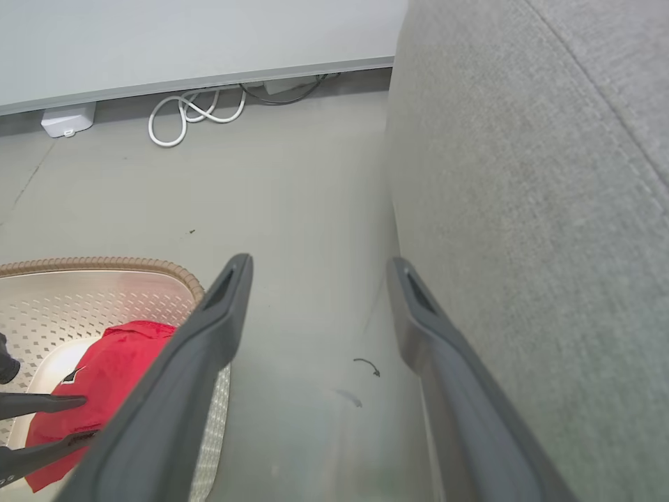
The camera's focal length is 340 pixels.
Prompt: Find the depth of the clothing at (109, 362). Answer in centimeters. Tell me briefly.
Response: The depth is 29.9 cm.

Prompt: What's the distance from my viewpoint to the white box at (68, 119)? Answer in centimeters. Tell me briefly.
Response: About 65.1 cm from the camera.

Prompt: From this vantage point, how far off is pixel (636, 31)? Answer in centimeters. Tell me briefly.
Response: Maybe 12.3 cm.

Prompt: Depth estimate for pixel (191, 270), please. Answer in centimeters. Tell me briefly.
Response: Roughly 47.5 cm.

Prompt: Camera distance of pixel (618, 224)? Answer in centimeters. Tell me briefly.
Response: 10.3 cm.

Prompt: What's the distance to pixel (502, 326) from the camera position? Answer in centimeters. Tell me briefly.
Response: Pixel (502, 326) sits about 13.7 cm away.

